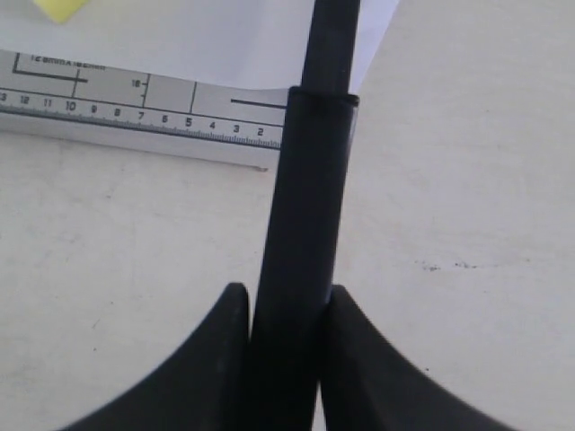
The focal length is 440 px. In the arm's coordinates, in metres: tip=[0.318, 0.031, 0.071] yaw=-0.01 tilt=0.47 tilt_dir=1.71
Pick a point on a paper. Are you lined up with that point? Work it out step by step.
Paper: pixel (246, 44)
Going straight down, the gripper lands at: (283, 317)
Gap right in the image ≈ -0.019 m
Gap up in the image ≈ 0.103 m
Image right, in the arm's axes = (cos(yaw), sin(yaw)) = (cos(-0.01), sin(-0.01)) = (1.000, -0.010)
Image up, in the arm's axes = (-sin(yaw), cos(yaw)) = (0.010, 1.000)
Move = gap right × image right + gap up × image up = -0.019 × (1.000, -0.010) + 0.103 × (0.010, 1.000) = (-0.018, 0.103) m
New position = tip + move = (0.318, 0.031) + (-0.018, 0.103) = (0.300, 0.134) m
Length of the move = √((-0.018)² + 0.103²) = 0.105 m
Lined up (within 0.02 m)? 0.105 ≥ 0.02, so no
